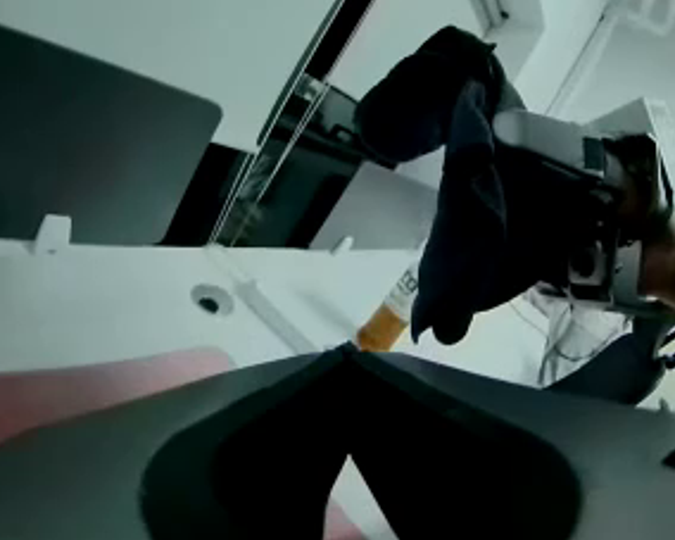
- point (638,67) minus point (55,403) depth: 58.3 inches
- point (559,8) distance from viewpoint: 41.6 inches
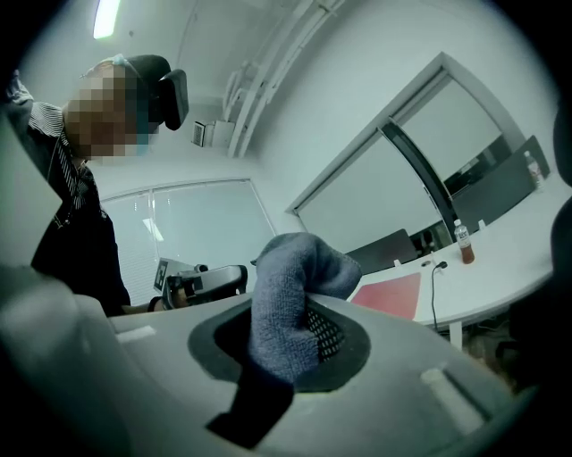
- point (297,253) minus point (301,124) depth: -43.9 inches
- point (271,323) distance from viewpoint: 2.9 inches
